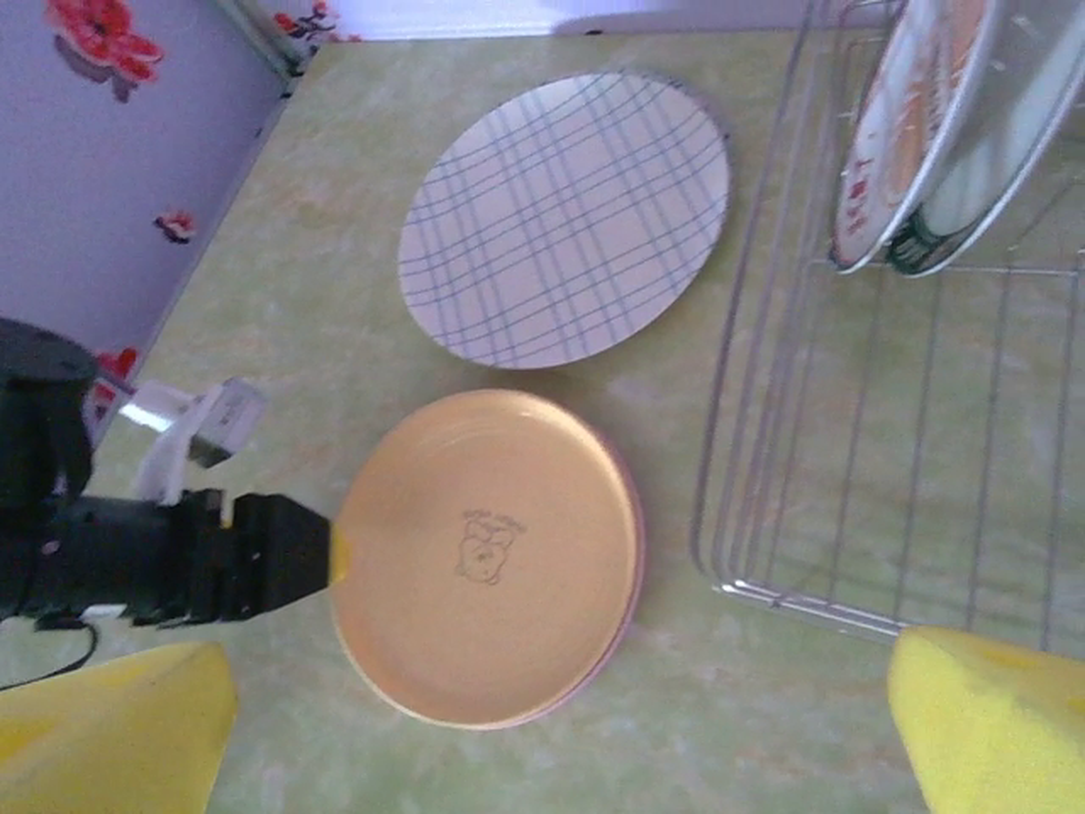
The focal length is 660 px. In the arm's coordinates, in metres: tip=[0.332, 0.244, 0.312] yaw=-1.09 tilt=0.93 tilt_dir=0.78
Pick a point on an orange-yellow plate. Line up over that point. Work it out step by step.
Orange-yellow plate: at (492, 533)
Spot straight below the gripper: (771, 698)
Gap right in the picture ≈ -0.159 m
Gap up in the picture ≈ 0.103 m
Picture right, in the arm's axes = (cos(yaw), sin(yaw)) = (cos(-1.09), sin(-1.09)) = (0.462, -0.887)
Picture up, in the arm's axes = (-sin(yaw), cos(yaw)) = (0.887, 0.462)
Move = gap right × picture right + gap up × picture up = -0.159 × (0.462, -0.887) + 0.103 × (0.887, 0.462) = (0.018, 0.189) m
Target = tip + move = (0.332, 0.244) + (0.018, 0.189) = (0.350, 0.433) m
Distance to move = √(0.018² + 0.189²) = 0.190 m
Already lined up (within 0.02 m)? 0.190 ≥ 0.02, so no
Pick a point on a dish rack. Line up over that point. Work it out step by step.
Dish rack: at (890, 482)
Spot straight below the gripper: (771, 698)
Gap right in the picture ≈ 0.079 m
Gap up in the picture ≈ 0.106 m
Picture right, in the arm's axes = (cos(yaw), sin(yaw)) = (cos(-1.09), sin(-1.09)) = (0.462, -0.887)
Picture up, in the arm's axes = (-sin(yaw), cos(yaw)) = (0.887, 0.462)
Move = gap right × picture right + gap up × picture up = 0.079 × (0.462, -0.887) + 0.106 × (0.887, 0.462) = (0.131, -0.021) m
Target = tip + move = (0.332, 0.244) + (0.131, -0.021) = (0.463, 0.223) m
Distance to move = √(0.131² + (-0.021)²) = 0.133 m
Already lined up (within 0.02 m)? 0.133 ≥ 0.02, so no
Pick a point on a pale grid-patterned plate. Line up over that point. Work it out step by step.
Pale grid-patterned plate: at (567, 219)
Spot straight below the gripper: (771, 698)
Gap right in the picture ≈ -0.092 m
Gap up in the picture ≈ 0.323 m
Picture right, in the arm's axes = (cos(yaw), sin(yaw)) = (cos(-1.09), sin(-1.09)) = (0.462, -0.887)
Picture up, in the arm's axes = (-sin(yaw), cos(yaw)) = (0.887, 0.462)
Move = gap right × picture right + gap up × picture up = -0.092 × (0.462, -0.887) + 0.323 × (0.887, 0.462) = (0.244, 0.231) m
Target = tip + move = (0.332, 0.244) + (0.244, 0.231) = (0.576, 0.475) m
Distance to move = √(0.244² + 0.231²) = 0.336 m
Already lined up (within 0.02 m)? 0.336 ≥ 0.02, so no
